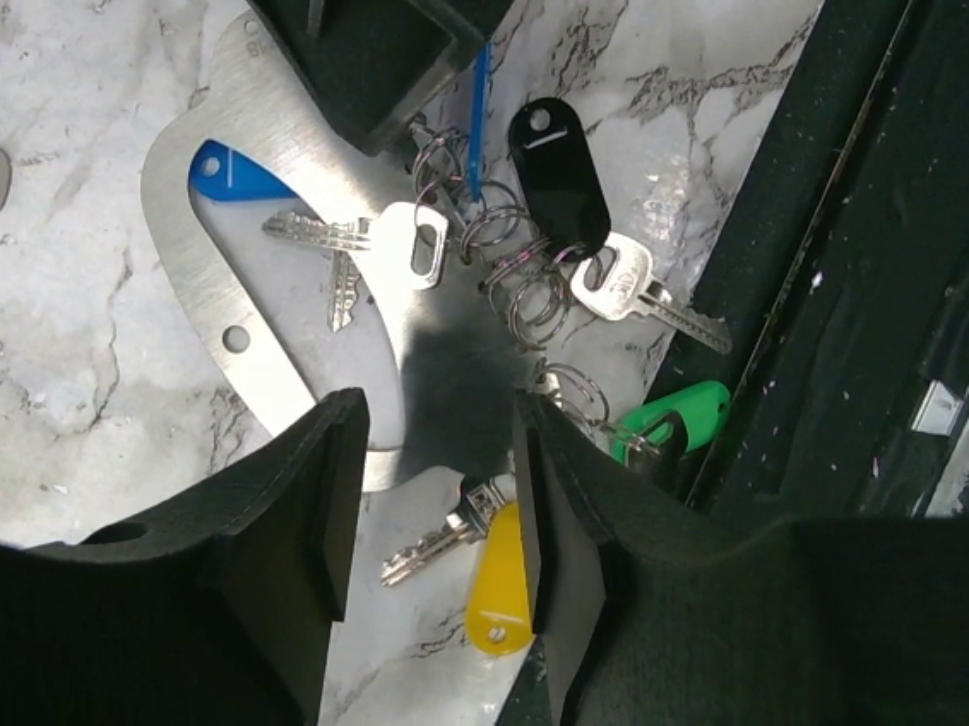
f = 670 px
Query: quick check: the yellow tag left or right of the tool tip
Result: right
